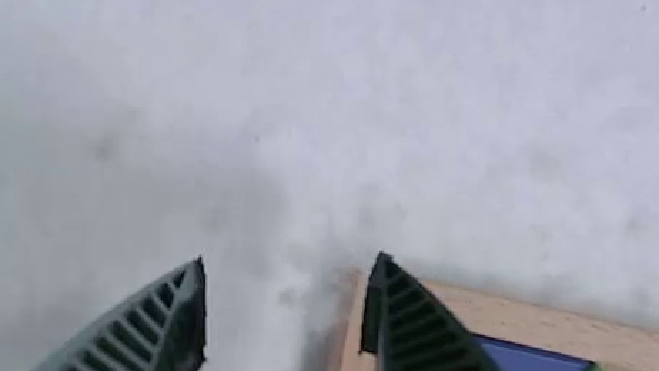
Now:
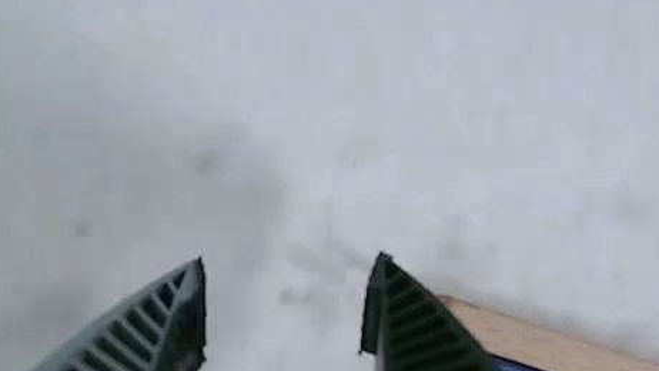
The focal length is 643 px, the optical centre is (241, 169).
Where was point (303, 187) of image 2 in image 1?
[219, 170]
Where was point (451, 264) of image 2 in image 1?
[370, 233]
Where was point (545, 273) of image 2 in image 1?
[464, 234]
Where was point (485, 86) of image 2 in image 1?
[392, 56]
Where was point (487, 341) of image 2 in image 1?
hidden
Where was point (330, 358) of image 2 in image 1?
[257, 335]
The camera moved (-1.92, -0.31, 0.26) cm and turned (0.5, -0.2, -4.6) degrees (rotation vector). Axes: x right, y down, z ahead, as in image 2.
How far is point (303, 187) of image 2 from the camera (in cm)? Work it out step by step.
Same point in image 1: (219, 170)
Lens distortion: small
Without the rotation = (219, 170) rotated by (-0.5, 0.2, 4.6) degrees = (221, 174)
Disparity in x = 221 - 303 = -82 px
Pixels from centre = 221 - 241 = -20 px
Depth = (focal length * move right - pixels from centre * move ahead) / disparity = (643 * (-1.92) - (-20) * 0.26) / (-82) = (-1234.56 - (-5.2)) / (-82) = -1229.36 / (-82) = 15.0 cm
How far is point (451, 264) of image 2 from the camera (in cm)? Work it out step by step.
Same point in image 1: (370, 233)
Lens distortion: small
Without the rotation = (370, 233) rotated by (-0.5, 0.2, 4.6) degrees = (367, 249)
Disparity in x = 367 - 451 = -84 px
Pixels from centre = 367 - 241 = 126 px
Depth = (focal length * move right - pixels from centre * move ahead) / disparity = (643 * (-1.92) - 126 * 0.26) / (-84) = (-1234.56 - 32.76) / (-84) = -1267.32 / (-84) = 15.1 cm
